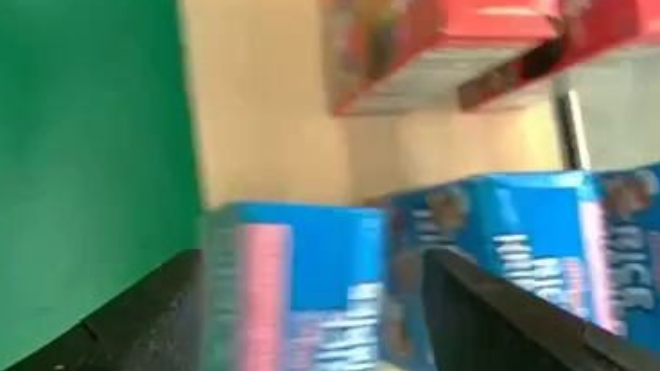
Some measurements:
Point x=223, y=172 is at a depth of 27.4cm.
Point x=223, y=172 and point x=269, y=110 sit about 3.9cm from each other.
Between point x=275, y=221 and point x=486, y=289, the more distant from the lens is point x=275, y=221.
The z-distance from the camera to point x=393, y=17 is 21.6cm.
